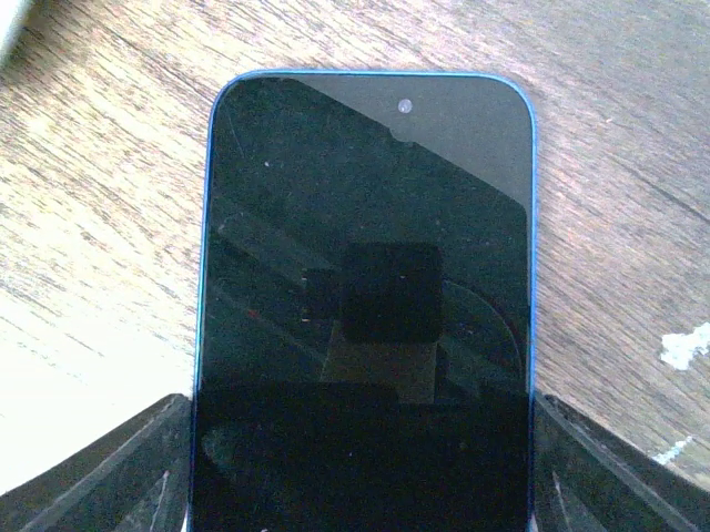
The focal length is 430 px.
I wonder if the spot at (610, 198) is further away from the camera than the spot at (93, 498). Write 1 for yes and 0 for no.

1

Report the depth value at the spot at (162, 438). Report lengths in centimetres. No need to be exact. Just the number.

8

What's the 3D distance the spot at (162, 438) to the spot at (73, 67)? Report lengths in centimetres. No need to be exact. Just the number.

9

